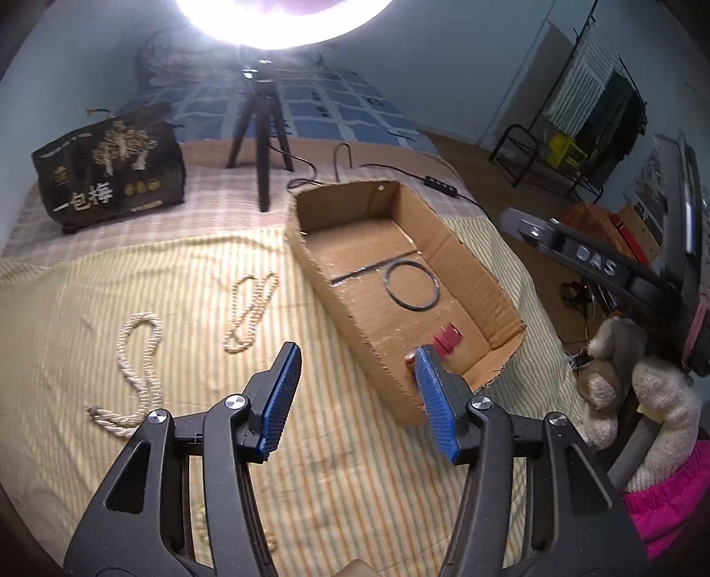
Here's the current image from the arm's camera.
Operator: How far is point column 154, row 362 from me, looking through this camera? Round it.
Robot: 20 centimetres
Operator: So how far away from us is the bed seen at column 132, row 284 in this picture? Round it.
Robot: 23 centimetres
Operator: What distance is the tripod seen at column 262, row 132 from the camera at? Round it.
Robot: 30 centimetres
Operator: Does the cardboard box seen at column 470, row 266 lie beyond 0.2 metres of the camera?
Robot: Yes
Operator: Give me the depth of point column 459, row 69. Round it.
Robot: 131 centimetres
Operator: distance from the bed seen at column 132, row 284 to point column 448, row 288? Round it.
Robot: 38 centimetres
